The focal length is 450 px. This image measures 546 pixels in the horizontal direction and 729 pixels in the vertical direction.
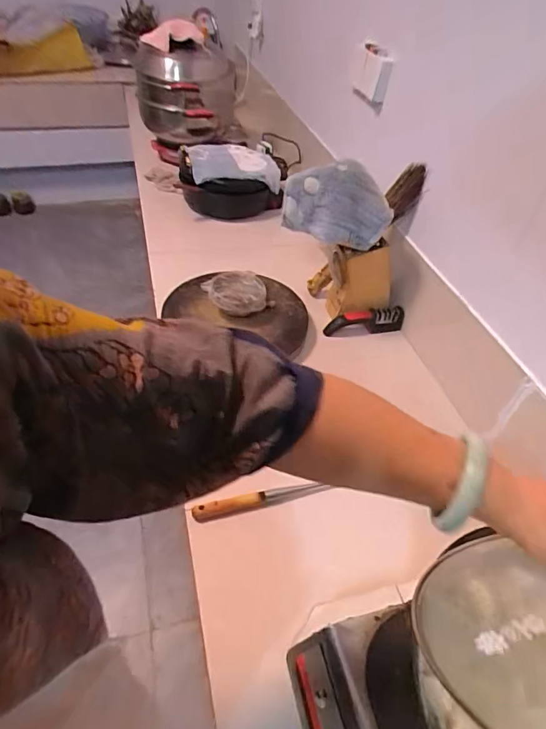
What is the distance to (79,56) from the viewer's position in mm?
1924

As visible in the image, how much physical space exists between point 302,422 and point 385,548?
1.756ft

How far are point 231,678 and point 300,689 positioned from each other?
0.118 meters

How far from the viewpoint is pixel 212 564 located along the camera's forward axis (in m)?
0.719

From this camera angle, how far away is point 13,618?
0.230 metres

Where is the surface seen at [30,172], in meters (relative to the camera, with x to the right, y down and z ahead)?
(-1.165, -0.922, 2.173)

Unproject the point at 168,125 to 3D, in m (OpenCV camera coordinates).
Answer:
(-0.333, -0.764, 1.447)

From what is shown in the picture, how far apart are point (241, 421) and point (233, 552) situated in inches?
20.11

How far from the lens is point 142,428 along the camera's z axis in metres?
0.269

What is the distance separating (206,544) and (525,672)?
450mm

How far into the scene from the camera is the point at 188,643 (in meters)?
1.231

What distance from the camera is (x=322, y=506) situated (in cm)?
78.1

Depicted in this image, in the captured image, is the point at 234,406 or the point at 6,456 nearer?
the point at 6,456

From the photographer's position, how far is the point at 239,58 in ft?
7.107

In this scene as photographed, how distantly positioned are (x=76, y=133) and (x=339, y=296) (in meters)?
1.647

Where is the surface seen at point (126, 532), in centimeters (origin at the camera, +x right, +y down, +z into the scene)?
(-43.3, 49.6, 133.4)

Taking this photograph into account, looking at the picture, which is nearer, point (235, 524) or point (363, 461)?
point (363, 461)

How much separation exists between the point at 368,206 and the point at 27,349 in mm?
825

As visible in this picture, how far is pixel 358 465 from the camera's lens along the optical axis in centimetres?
32.2

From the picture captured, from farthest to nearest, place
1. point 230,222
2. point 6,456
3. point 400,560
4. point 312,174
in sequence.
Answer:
point 230,222
point 312,174
point 400,560
point 6,456

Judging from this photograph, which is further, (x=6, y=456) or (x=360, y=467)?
(x=360, y=467)

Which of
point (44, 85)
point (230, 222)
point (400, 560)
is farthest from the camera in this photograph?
point (44, 85)

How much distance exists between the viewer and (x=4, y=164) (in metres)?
2.148
